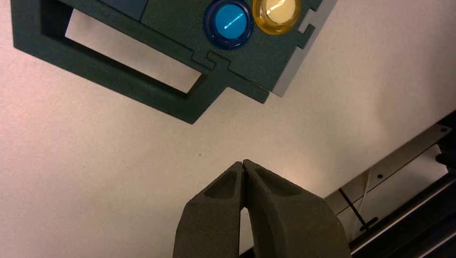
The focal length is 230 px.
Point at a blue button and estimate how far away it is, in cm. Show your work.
Location: (230, 16)
Edge pixels: (215, 21), (247, 21)
Apparent span = 247 - 215 = 32 px
Physical span: about 2.0 cm
Distance from the camera = focal length * physical span / apparent span = 230 * 2.0 / 32 = 14.4 cm
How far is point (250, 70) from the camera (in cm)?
16.5
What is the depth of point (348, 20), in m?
0.252
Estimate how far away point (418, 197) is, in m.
0.354
